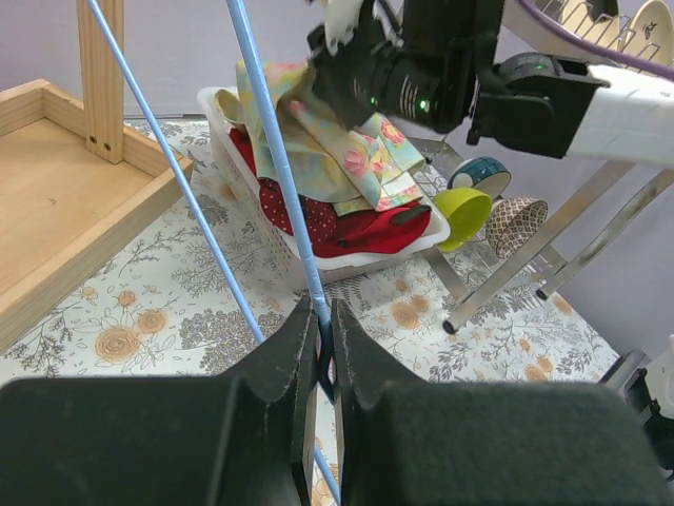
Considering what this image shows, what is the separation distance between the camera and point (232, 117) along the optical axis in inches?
21.91

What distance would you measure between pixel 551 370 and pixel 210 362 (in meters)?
0.51

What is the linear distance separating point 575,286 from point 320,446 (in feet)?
2.09

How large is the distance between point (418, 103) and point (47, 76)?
1.784ft

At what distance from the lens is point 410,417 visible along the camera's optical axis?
37 millimetres

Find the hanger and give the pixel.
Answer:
[276,159]

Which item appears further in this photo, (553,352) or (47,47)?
(553,352)

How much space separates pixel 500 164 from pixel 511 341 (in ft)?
0.99

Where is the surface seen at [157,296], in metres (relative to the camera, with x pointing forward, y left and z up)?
(0.461, 0.192, -0.045)

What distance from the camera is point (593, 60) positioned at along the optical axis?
15.90 inches

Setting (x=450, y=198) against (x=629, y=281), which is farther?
(x=629, y=281)

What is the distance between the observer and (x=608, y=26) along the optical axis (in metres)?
0.53

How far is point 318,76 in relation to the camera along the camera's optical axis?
374mm

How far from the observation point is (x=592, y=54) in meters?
0.40

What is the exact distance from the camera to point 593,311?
78.7cm

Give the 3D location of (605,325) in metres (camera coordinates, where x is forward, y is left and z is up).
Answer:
(0.777, -0.525, -0.130)

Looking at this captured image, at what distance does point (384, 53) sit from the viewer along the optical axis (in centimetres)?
33.8

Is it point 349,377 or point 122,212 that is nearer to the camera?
point 349,377
